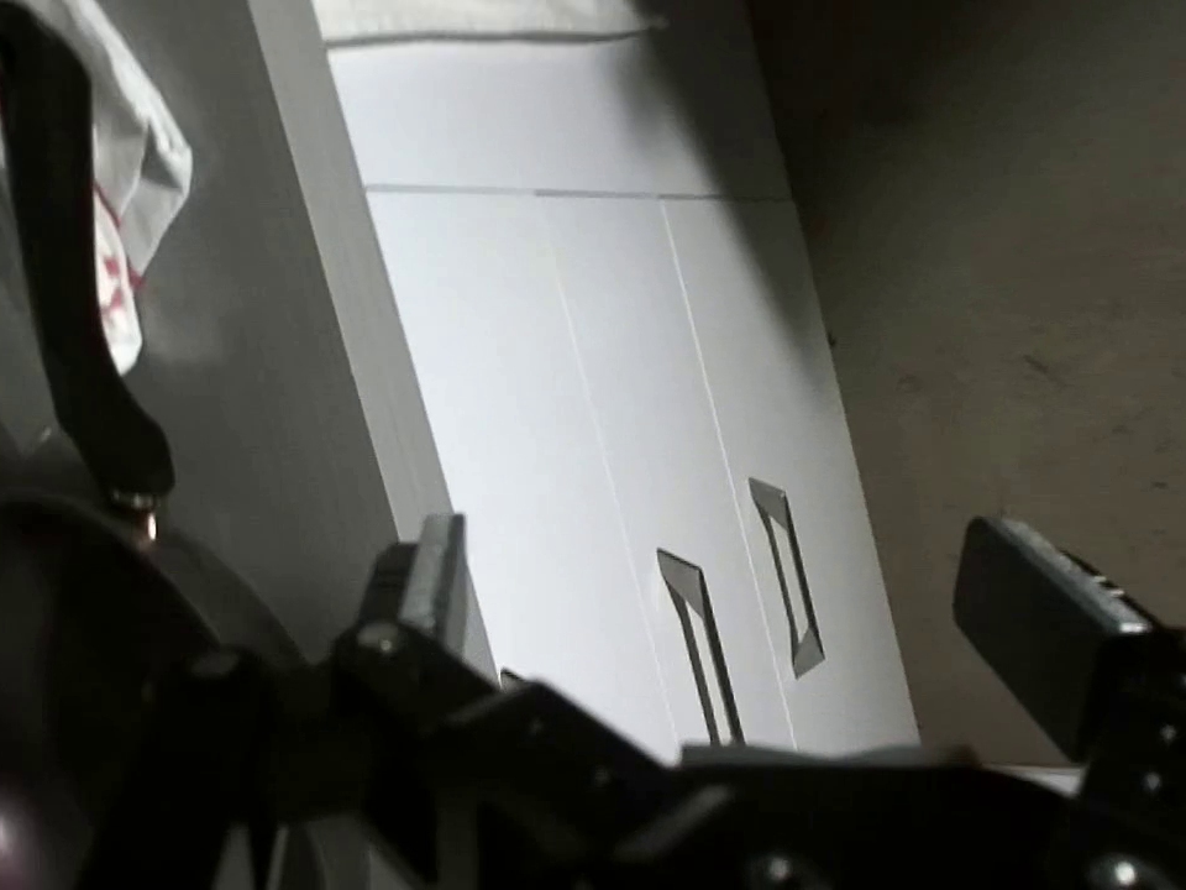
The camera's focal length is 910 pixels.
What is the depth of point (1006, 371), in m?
1.03
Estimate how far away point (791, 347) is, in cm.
96.6
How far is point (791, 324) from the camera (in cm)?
97.9
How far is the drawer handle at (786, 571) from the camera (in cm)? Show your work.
True size ≈ 18.2 cm
Endpoints: (766, 483), (810, 669)
Size in the image = √((810 − 766)² + (669 − 483)²) = 191 px
Depth = focal length × true size ÷ size in the image = 910 × 18.2 ÷ 191 = 86.7 cm
